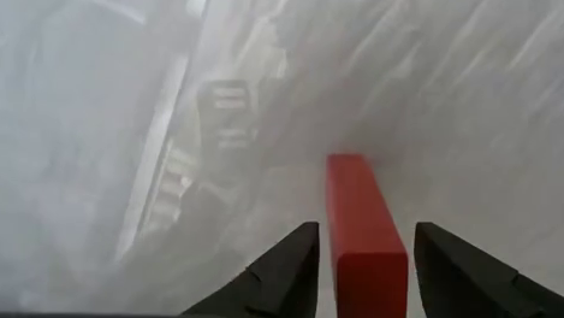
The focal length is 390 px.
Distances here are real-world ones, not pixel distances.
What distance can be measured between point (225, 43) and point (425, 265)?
104mm

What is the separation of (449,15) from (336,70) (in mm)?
45

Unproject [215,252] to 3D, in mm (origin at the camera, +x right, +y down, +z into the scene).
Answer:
(-29, 41, 173)

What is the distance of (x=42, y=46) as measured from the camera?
0.152m

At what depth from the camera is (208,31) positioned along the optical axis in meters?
0.145

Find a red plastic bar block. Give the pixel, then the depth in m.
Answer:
(366,254), 0.081 m

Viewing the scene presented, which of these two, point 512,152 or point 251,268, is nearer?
point 251,268

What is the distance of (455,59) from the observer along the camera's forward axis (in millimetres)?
141

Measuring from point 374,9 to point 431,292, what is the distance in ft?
0.326

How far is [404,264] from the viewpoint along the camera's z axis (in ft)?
0.264

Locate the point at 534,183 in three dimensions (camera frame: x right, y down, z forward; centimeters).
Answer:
(10.5, 1.0, 15.2)

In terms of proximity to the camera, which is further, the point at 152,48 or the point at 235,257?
the point at 235,257

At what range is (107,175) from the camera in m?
0.166

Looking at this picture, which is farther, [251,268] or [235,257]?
[235,257]

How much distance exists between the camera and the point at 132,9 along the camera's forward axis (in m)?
0.145

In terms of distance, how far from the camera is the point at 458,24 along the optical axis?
0.137 meters

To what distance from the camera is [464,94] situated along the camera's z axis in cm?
14.4

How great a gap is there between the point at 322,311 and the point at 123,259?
0.093 meters
